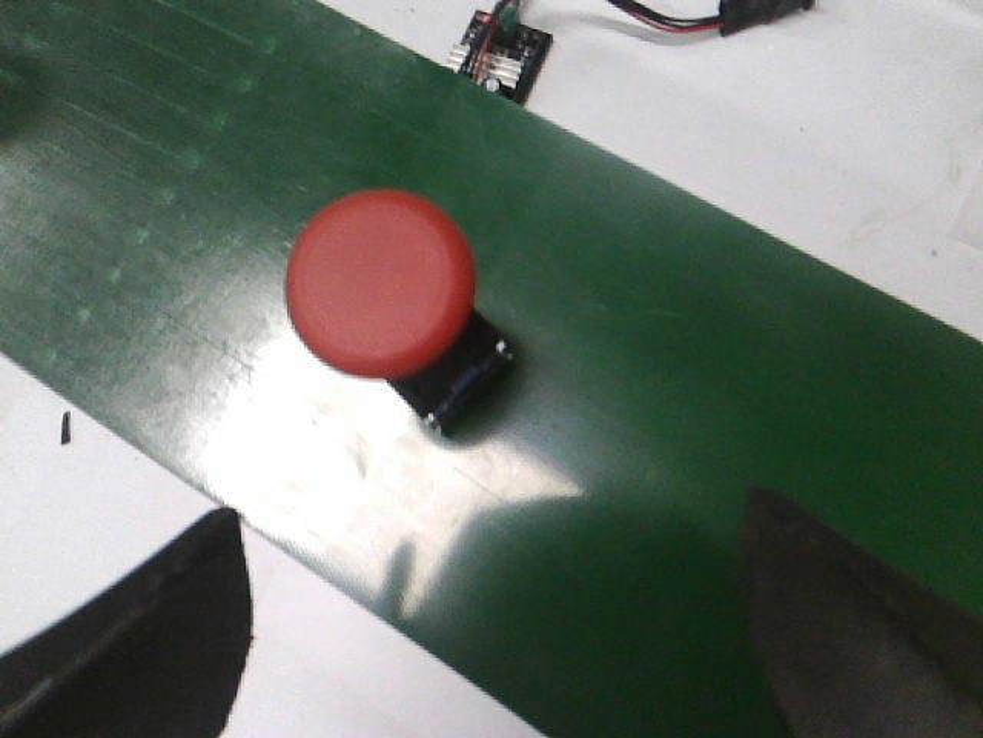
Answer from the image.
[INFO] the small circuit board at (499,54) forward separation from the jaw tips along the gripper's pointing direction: 23 cm
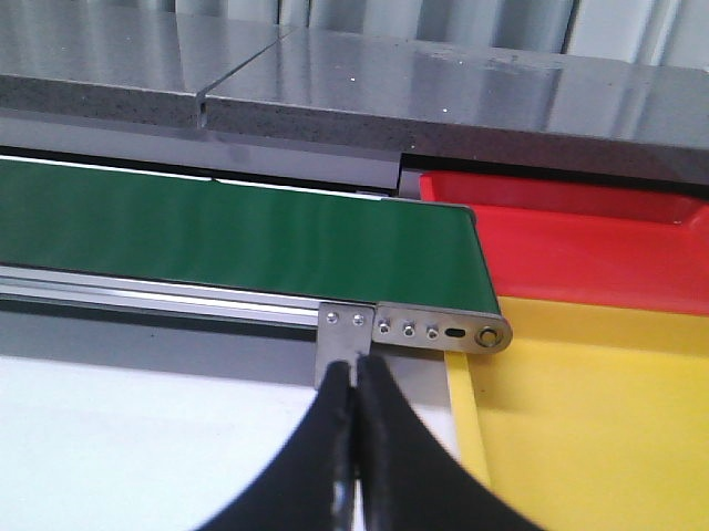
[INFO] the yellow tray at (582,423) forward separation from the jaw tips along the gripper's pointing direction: 19 cm
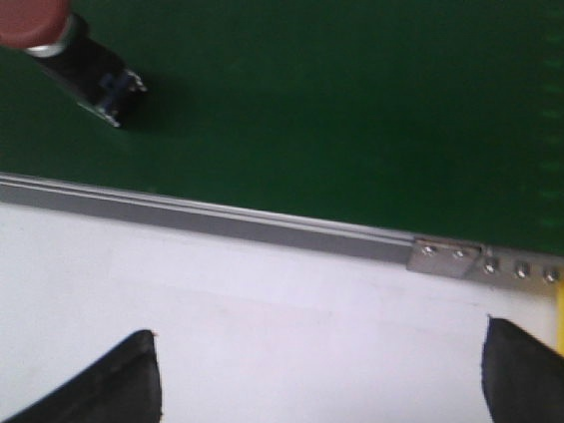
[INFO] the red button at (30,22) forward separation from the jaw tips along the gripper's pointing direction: 12 cm
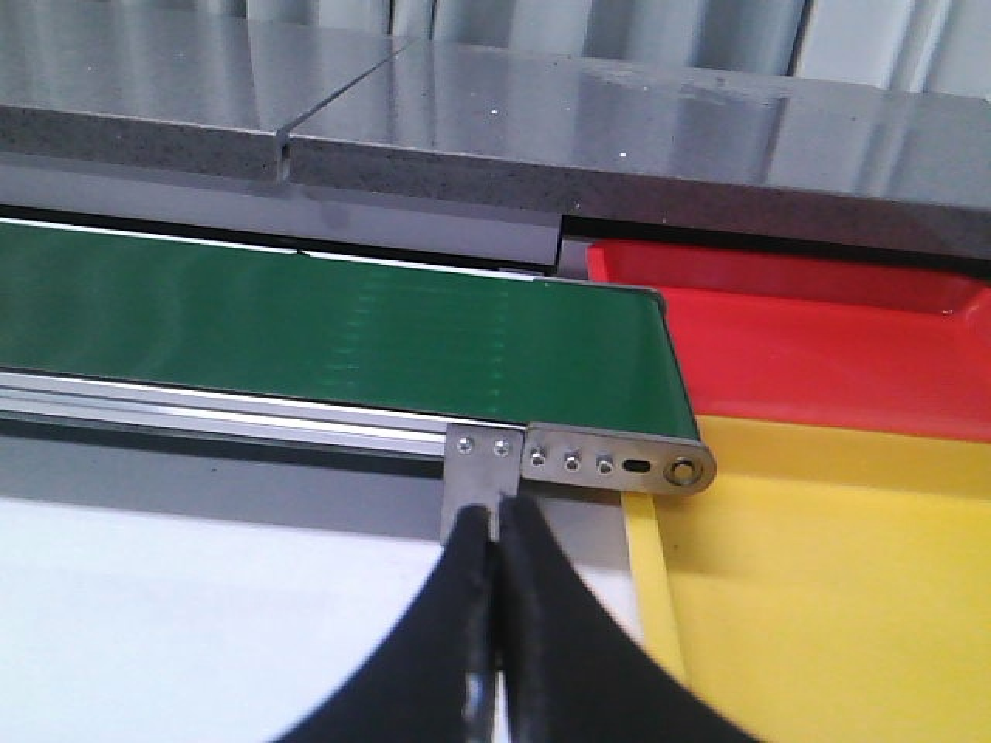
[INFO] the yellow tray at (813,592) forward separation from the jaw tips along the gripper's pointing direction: 19 cm
